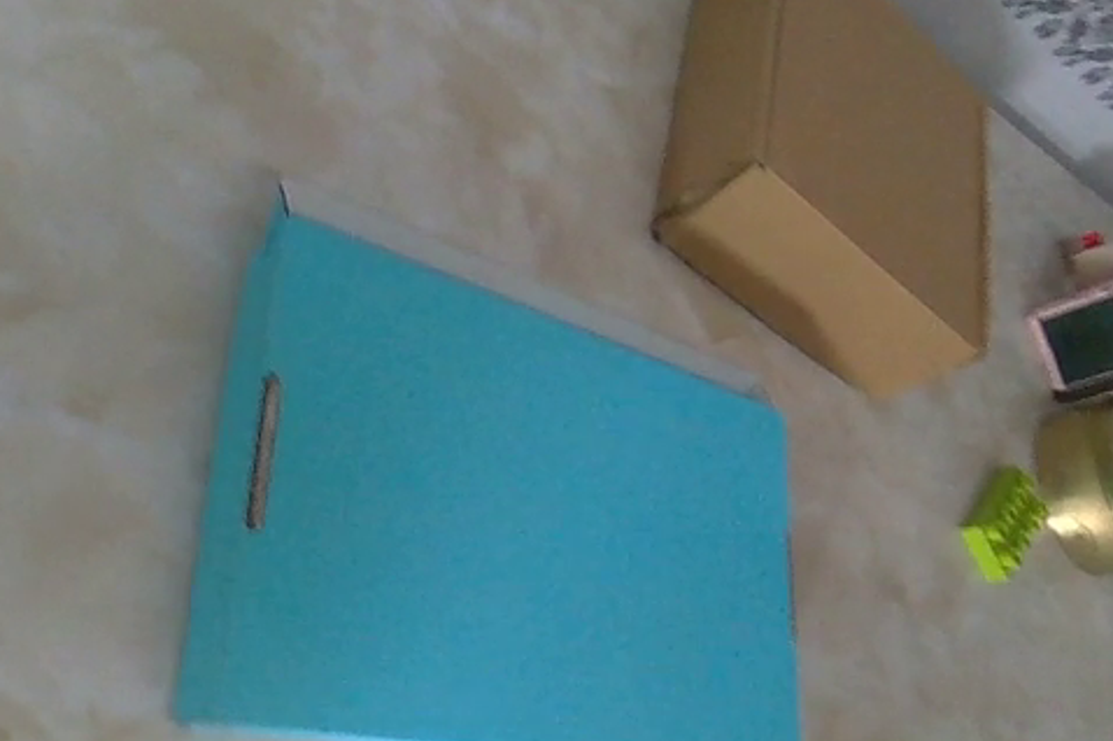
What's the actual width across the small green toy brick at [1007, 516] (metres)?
0.033 metres.
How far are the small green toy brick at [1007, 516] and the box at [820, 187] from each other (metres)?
0.208 metres.
